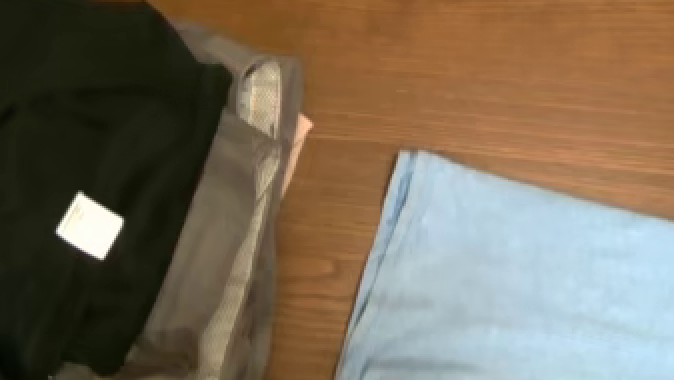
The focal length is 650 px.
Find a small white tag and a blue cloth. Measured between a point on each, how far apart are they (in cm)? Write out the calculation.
Small white tag: pixel (89, 229), depth: about 36.2 cm
Blue cloth: pixel (555, 311), depth: about 44.9 cm
Offset in the image plane: about 29.0 cm
Depth offset = 44.9 - 36.2 = 8.7 cm
Total distance = sqrt(offset in the image plane^2 + depth offset^2) = sqrt(29.0^2 + 8.7^2) = 30.3 cm
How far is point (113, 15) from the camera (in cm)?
34.8
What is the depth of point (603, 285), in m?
0.452
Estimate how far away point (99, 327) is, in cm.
35.6
